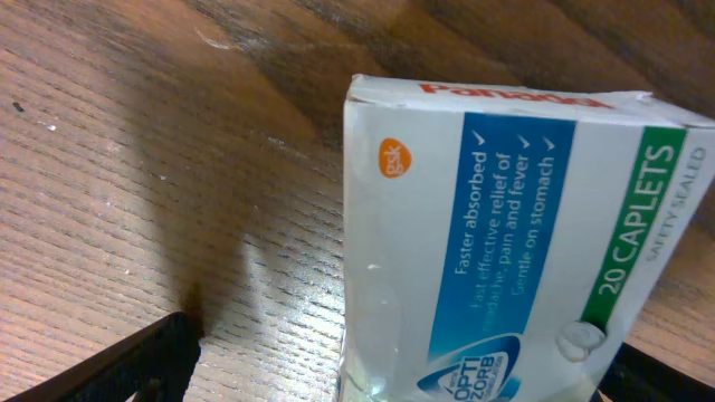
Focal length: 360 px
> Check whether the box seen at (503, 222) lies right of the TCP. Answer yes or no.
yes
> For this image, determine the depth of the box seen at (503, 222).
50 mm
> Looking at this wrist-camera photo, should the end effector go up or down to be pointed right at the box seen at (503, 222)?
up
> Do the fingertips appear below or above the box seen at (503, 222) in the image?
below
